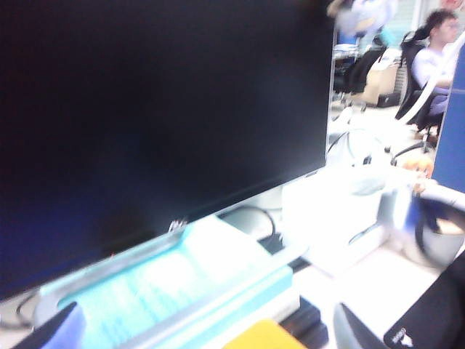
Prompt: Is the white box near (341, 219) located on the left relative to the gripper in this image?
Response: No.

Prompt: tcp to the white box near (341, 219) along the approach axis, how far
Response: 33.5 centimeters or so.

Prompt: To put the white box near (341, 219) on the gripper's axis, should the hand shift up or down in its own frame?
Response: Go down.

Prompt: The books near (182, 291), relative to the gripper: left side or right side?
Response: Left for the books near (182, 291).

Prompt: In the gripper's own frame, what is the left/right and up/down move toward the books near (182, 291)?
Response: Move the gripper 5.7 centimeters to the left and 22.4 centimeters down.

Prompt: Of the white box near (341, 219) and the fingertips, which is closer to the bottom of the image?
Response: The fingertips are nearer the bottom of the image than the white box near (341, 219).

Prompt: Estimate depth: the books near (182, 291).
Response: Roughly 38.2 centimeters from the viewpoint.

